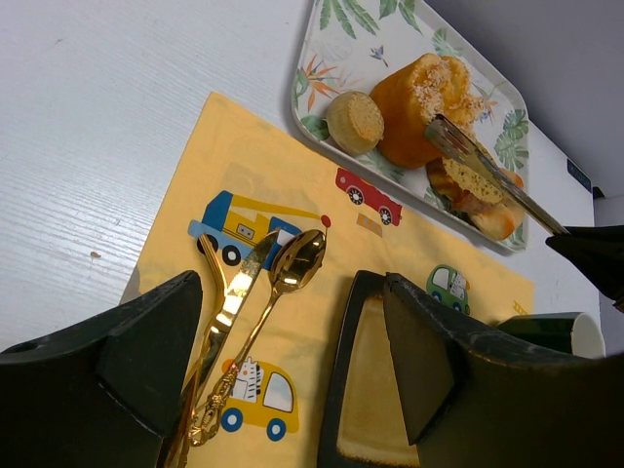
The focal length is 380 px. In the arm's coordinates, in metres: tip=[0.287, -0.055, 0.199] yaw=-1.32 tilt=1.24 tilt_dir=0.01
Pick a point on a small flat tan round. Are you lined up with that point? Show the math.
Small flat tan round: pixel (354, 121)
Spot straight below the gripper: (161, 312)
Error right in the image ≈ 0.158 m
Error up in the image ≈ 0.198 m
Image right, in the arm's axes = (cos(yaw), sin(yaw)) = (cos(-1.32), sin(-1.32)) = (0.248, -0.969)
Image up, in the arm's axes = (-sin(yaw), cos(yaw)) = (0.969, 0.248)
Move = error right × image right + error up × image up = 0.158 × (0.248, -0.969) + 0.198 × (0.969, 0.248) = (0.231, -0.104) m
Goal = tip + move = (0.287, -0.055) + (0.231, -0.104) = (0.518, -0.159) m
Length of the move = √(0.231² + (-0.104)²) = 0.253 m
Lined up (within 0.02 m)? 0.253 ≥ 0.02, so no
